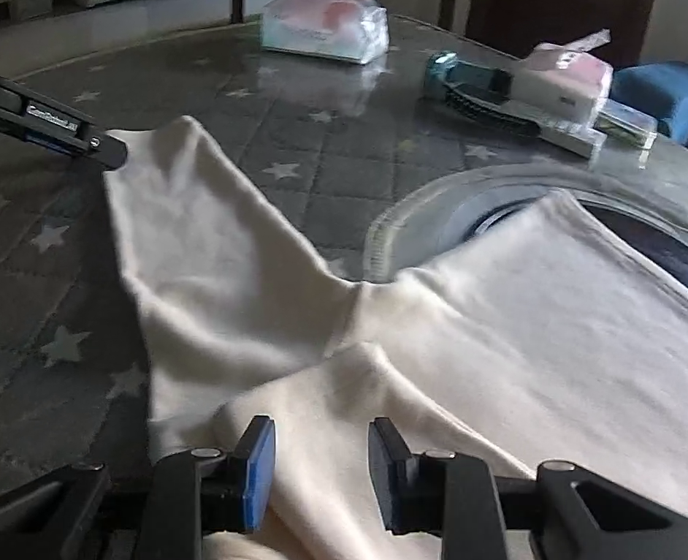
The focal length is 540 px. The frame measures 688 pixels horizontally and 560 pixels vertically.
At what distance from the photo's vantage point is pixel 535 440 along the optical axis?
214mm

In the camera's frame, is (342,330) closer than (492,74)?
Yes

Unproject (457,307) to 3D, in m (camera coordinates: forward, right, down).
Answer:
(0.274, 0.058, 0.014)

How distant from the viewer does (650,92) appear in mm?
1181

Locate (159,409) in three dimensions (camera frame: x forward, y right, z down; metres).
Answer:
(0.201, -0.073, 0.051)

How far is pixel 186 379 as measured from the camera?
8.53 inches

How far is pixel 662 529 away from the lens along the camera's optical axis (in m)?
0.06

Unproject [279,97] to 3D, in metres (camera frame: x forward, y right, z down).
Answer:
(0.465, -0.057, -0.164)

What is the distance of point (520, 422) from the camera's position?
0.724 ft

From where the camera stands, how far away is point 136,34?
2.84 meters

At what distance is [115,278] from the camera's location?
0.27 m

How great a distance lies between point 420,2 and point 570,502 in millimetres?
2770

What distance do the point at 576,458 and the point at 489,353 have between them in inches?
2.64

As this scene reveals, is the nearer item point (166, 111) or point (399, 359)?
point (399, 359)

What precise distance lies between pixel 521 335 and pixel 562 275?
0.07m

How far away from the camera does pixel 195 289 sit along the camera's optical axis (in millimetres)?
258

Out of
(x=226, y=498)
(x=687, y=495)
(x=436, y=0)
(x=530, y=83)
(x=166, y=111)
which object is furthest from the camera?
(x=436, y=0)

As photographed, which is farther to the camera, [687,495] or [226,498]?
[687,495]

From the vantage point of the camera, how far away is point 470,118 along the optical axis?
46.4 cm

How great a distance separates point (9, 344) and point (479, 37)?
2.64 meters

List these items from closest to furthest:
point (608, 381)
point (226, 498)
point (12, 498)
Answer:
point (12, 498) < point (226, 498) < point (608, 381)

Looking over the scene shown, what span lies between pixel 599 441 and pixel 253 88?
40.9 centimetres

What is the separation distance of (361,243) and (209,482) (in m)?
0.23
